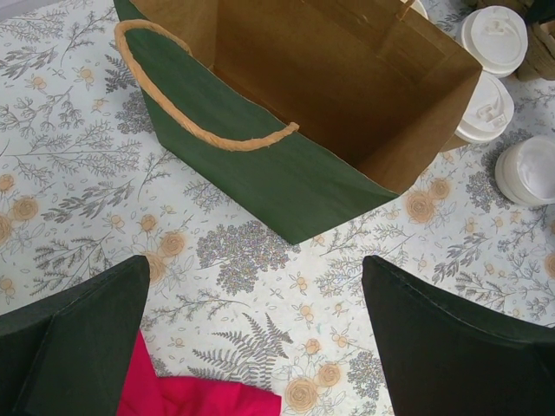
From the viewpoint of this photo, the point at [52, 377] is 7.7 centimeters away.
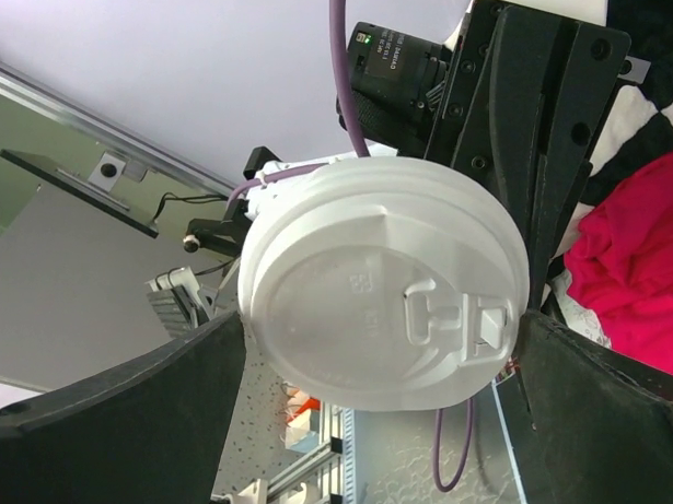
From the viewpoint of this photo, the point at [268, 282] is 12.6 centimeters away.
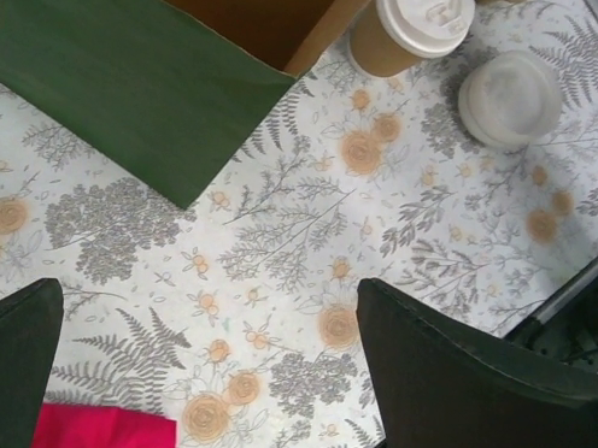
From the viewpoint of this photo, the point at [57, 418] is 38.2 centimeters away.
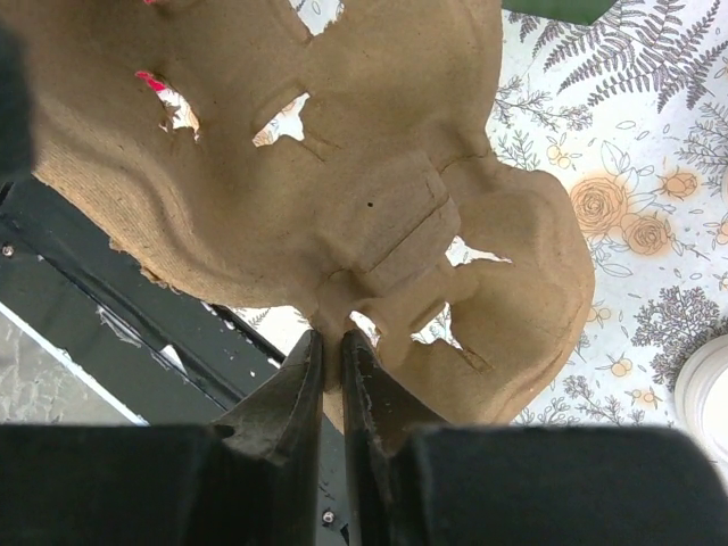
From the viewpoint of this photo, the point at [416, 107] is 13.5 centimeters away.
